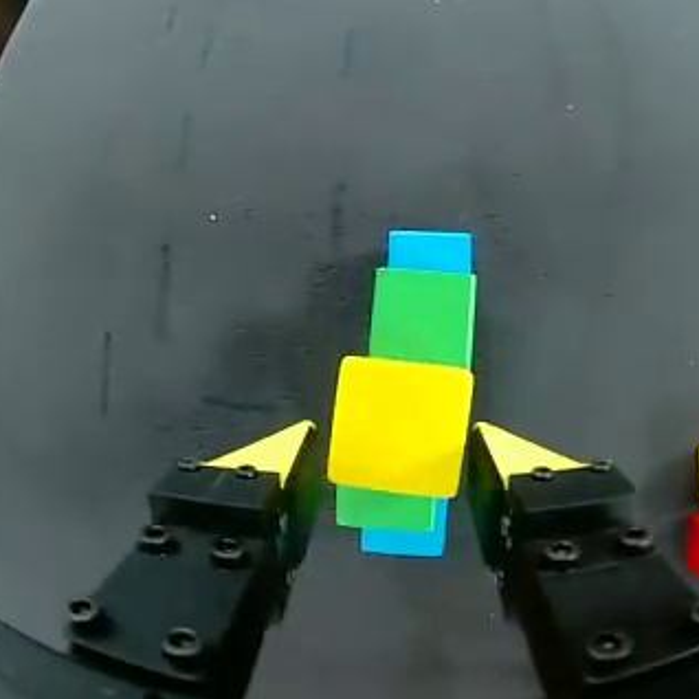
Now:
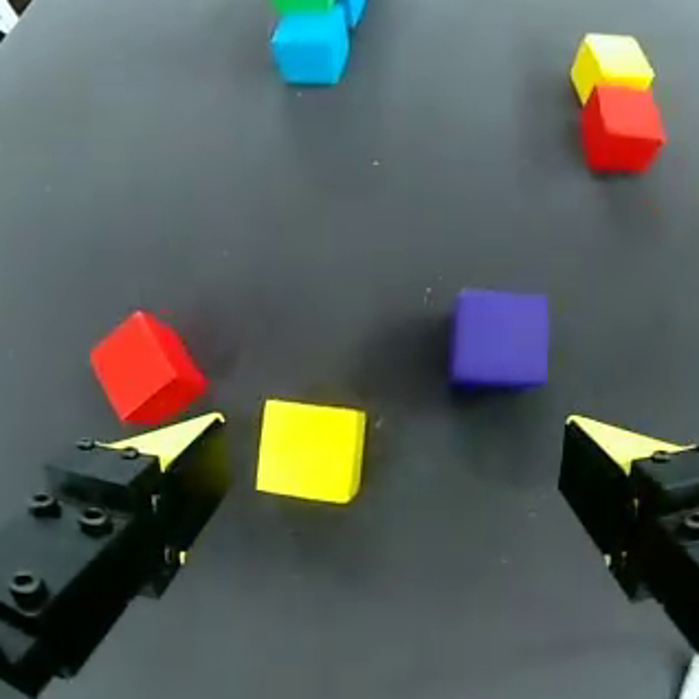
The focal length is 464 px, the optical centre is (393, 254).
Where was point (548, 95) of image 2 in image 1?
[668, 485]
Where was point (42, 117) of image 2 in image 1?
[55, 486]
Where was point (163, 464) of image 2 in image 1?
on the gripper
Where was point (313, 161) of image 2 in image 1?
[425, 611]
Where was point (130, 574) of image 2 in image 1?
on the gripper
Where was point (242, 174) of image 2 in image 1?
[353, 623]
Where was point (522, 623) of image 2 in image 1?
out of view
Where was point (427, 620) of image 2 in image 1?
out of view
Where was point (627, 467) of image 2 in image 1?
on the gripper
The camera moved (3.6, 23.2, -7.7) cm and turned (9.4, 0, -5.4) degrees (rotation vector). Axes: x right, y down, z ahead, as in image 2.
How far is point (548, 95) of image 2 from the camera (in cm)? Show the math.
Match in image 1: (668, 485)
Lens distortion: too large to triangulate
Depth by eye ≈ 22.6 cm
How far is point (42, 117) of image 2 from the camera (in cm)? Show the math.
Match in image 1: (55, 486)
Lens distortion: too large to triangulate
Depth by eye ≈ 23.7 cm
